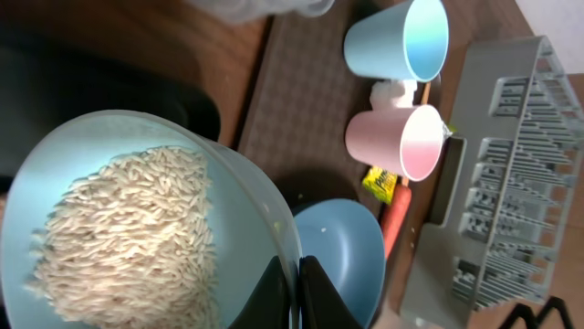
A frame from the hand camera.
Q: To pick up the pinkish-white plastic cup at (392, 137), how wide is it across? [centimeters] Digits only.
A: 6.1
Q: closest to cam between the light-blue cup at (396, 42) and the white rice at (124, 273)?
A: white rice
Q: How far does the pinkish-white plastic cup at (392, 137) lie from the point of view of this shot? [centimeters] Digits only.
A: 28.1
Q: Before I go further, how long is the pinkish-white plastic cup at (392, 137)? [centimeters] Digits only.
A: 10.2
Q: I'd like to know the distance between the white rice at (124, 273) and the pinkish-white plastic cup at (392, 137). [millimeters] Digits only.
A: 241
